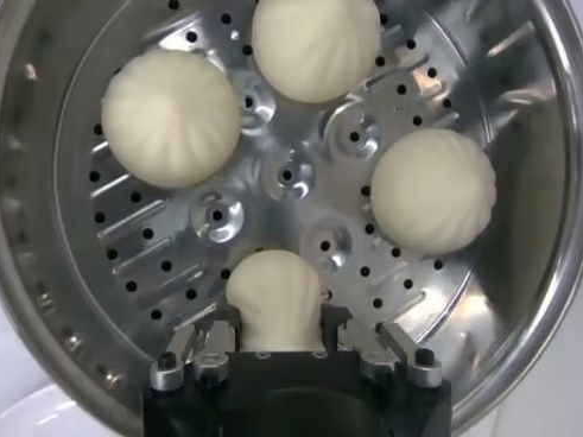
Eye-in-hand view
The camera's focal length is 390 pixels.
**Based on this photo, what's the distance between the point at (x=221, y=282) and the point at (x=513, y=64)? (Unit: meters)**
0.213 meters

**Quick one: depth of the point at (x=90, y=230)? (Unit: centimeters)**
23.2 centimeters

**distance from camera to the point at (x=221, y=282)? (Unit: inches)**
9.8 inches

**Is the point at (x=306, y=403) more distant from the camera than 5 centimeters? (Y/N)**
Y

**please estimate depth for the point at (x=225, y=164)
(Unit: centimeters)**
24.6 centimeters

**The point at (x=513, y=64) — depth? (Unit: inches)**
9.0 inches

